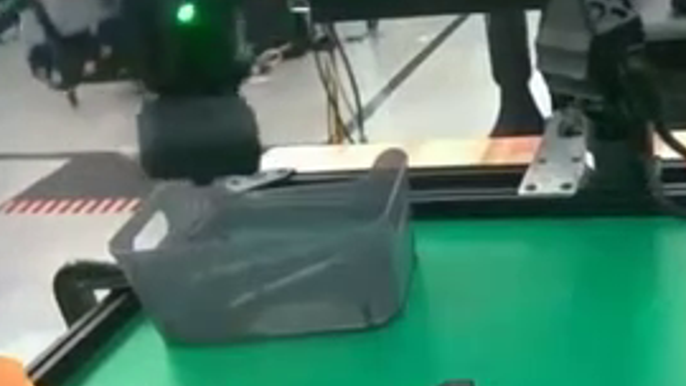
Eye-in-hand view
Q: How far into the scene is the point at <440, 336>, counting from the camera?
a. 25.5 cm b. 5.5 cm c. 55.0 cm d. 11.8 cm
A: c.
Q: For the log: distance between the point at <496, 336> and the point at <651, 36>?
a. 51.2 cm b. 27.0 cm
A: a.
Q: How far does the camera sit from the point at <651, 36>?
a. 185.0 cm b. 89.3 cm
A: b.
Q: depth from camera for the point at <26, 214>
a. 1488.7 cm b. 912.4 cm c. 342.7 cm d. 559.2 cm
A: c.
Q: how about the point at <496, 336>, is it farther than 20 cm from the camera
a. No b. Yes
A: b.
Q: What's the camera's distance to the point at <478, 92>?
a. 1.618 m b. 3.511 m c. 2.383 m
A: b.
